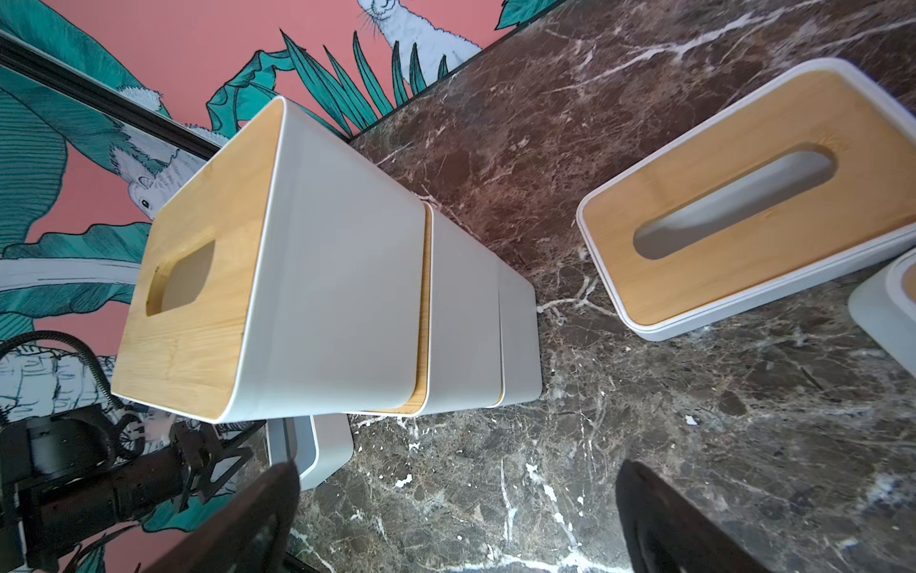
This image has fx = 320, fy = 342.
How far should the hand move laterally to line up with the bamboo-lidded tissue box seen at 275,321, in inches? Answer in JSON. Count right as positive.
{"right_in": -3}
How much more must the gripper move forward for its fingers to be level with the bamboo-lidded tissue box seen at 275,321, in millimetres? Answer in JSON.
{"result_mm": 40}
